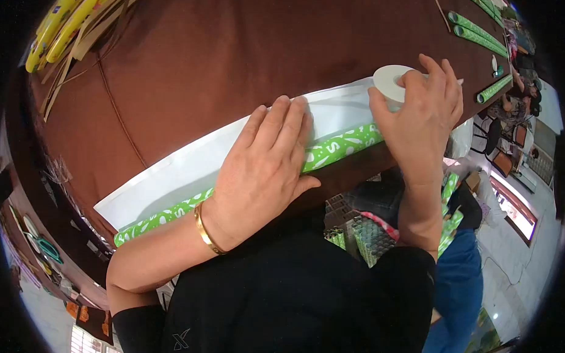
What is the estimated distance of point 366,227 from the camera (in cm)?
83.5

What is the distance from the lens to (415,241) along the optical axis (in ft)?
0.753

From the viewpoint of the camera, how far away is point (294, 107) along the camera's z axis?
19.0 cm

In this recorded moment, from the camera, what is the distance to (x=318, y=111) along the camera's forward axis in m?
0.217

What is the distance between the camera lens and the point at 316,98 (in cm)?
20.6

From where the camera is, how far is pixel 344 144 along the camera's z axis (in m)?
0.218

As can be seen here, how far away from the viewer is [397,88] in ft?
0.569

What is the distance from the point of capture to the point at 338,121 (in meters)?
0.227

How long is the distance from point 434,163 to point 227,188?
0.208 meters

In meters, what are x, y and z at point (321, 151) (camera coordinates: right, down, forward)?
(0.046, -0.029, 0.217)

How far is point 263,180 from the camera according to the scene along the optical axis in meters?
0.166

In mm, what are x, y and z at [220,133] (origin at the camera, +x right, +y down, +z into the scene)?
(-69, -49, 199)

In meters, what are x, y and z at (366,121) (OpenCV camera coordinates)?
(0.115, -0.076, 0.231)

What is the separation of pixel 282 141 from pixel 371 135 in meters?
0.126
